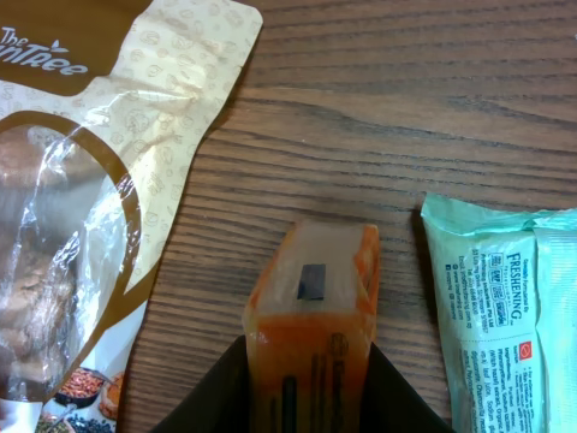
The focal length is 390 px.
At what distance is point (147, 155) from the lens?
0.480 ft

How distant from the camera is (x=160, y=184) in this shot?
149 mm

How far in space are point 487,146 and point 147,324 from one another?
5.78 inches

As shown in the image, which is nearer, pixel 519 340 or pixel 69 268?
pixel 519 340

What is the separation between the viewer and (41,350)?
137 millimetres

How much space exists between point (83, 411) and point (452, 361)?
0.419 ft

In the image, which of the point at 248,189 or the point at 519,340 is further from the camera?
the point at 248,189

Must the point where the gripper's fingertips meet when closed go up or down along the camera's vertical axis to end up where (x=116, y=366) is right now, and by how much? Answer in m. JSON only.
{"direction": "down", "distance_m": 0.021}

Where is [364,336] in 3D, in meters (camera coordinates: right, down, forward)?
(0.015, 0.023, 0.074)

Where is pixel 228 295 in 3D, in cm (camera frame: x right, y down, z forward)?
(-2.3, 3.0, 15.2)

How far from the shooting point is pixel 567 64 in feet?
0.45

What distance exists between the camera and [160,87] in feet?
0.47

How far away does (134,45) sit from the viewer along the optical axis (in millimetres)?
147

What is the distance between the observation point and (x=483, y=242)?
115mm

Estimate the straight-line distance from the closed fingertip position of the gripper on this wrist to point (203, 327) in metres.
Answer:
0.07

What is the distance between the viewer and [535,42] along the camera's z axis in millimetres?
139

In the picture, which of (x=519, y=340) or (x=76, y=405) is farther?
(x=76, y=405)

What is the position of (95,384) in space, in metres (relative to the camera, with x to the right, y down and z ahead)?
(-0.068, 0.060, 0.141)

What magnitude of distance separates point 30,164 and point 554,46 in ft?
0.63

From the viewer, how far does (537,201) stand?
0.14m

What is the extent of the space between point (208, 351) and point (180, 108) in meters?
0.09

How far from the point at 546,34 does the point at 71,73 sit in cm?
17.4

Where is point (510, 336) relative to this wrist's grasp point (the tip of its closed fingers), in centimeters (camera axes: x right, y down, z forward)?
(6.1, 0.1, 1.7)

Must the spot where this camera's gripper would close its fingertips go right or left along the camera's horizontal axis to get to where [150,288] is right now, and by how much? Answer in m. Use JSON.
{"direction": "left", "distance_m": 0.058}
